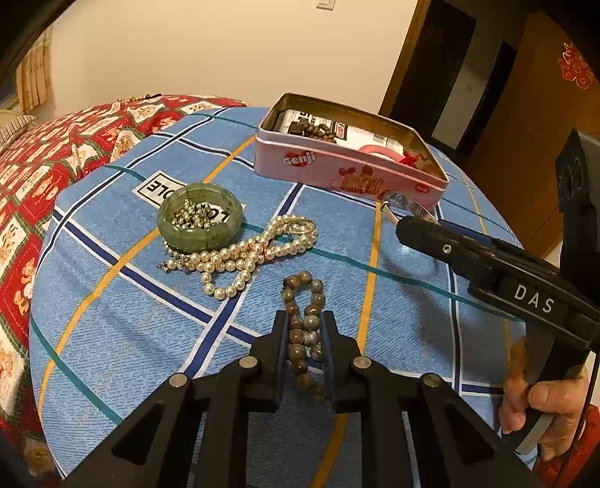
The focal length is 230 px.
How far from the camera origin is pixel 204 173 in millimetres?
194

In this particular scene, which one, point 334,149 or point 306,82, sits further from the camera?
point 306,82

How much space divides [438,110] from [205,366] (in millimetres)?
3261

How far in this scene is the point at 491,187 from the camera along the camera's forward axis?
1014 millimetres

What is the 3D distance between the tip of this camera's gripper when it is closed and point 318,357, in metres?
0.025

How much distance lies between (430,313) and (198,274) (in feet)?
0.539

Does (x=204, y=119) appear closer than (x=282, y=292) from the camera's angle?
No

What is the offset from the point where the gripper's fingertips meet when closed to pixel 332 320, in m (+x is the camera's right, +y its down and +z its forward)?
(0.015, -0.005, -0.023)

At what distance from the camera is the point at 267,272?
14.8cm

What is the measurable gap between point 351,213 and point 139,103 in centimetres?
55.3

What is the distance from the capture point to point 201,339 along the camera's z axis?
0.109 m

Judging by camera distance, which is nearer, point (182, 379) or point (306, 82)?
point (182, 379)

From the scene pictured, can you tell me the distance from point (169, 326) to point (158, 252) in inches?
2.18

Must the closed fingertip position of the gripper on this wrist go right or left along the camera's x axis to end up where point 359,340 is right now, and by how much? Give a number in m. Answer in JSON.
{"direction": "right", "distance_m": 0.034}

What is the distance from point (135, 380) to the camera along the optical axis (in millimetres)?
82

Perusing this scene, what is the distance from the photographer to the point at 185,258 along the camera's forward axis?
13.4 cm

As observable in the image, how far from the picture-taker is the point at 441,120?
2.173 metres

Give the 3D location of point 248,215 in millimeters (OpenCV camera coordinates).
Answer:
(-42, -34, 175)

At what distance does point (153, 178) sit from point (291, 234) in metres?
0.139

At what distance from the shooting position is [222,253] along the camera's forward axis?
13.7cm

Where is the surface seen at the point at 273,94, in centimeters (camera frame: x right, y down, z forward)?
(-16.6, -95.8, 109.1)

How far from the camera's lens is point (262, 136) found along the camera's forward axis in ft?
0.588

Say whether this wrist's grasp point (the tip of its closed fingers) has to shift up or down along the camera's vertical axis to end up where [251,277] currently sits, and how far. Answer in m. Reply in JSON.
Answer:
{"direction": "up", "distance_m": 0.023}

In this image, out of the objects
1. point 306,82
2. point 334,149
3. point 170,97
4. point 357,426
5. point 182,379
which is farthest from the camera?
point 306,82

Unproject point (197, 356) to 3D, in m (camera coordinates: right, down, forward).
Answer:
(-0.054, 0.050, 0.102)

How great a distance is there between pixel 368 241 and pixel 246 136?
0.191 m

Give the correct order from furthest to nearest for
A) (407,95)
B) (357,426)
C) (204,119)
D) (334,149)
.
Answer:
(407,95) > (204,119) > (334,149) > (357,426)
